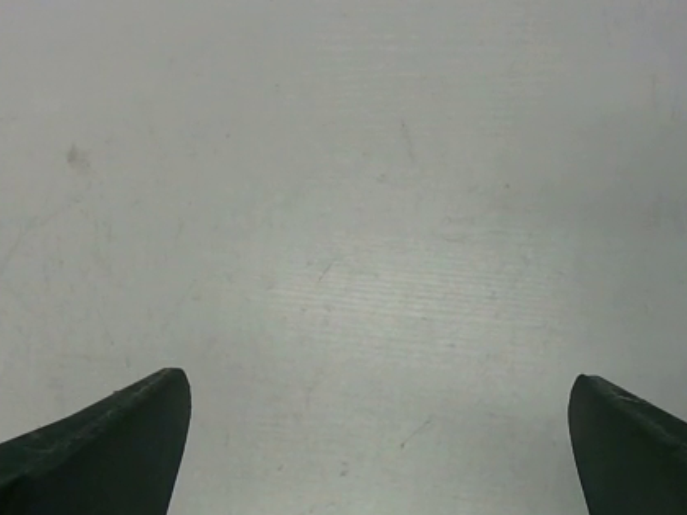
The distance of the surface at <278, 345> from the surface at <272, 33> is about 18 centimeters.
In camera coordinates, the surface at <252, 300> has a depth of 37 centimeters.
The surface at <36, 156> has a depth from the camera of 44 centimeters.
In the depth comparison of the surface at <195, 398> and the surface at <684, 380>, the closer one is the surface at <684, 380>.
Given the surface at <278, 345> and the surface at <43, 77>, the farther one from the lens is the surface at <43, 77>.
Relative to the camera, the surface at <272, 33> sits at a depth of 39 centimeters.
As the crow flies, the surface at <36, 156> to the surface at <195, 398> is 20 centimeters.
